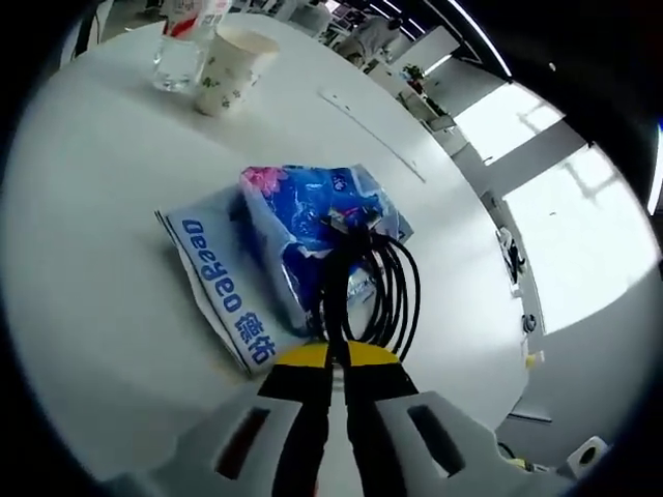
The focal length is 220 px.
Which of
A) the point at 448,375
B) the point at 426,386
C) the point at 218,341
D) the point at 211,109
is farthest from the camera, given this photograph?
the point at 448,375

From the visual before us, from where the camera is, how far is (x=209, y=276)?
0.096 metres

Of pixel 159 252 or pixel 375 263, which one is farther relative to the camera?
pixel 375 263

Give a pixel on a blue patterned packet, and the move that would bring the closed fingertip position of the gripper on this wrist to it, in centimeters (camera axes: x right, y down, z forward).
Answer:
[300,212], offset (-2.1, -7.2, 1.5)

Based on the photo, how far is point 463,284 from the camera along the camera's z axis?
36.8 cm

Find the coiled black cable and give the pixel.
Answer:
[371, 285]

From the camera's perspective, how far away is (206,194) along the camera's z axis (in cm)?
13.4

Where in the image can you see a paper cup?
[230,67]

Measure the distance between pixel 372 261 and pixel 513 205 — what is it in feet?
9.279

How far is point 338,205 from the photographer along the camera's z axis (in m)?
0.172

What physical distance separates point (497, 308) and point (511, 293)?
0.491 m

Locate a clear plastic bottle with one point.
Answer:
(184, 54)

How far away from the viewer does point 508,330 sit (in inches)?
22.00

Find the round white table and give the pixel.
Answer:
(93, 207)

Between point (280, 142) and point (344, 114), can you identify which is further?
point (344, 114)

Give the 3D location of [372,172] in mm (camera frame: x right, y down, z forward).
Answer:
(49, -106, 299)

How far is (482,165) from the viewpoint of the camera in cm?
137.1

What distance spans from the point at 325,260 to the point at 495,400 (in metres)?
0.564

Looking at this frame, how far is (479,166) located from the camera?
4.510 feet

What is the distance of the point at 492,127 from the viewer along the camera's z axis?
2.598 metres

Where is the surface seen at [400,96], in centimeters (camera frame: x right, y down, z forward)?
(93.0, -223.3, 261.3)

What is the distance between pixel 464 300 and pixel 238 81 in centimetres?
45.0
